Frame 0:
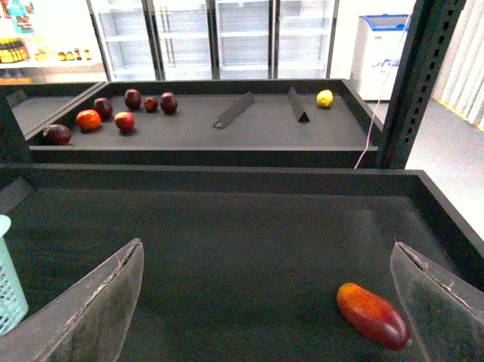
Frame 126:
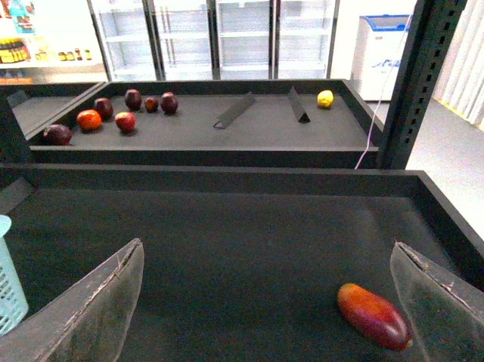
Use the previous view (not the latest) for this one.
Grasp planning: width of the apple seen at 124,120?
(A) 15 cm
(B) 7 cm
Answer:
(B)
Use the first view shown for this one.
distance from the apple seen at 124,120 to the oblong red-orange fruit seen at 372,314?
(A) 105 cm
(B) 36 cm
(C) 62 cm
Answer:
(A)
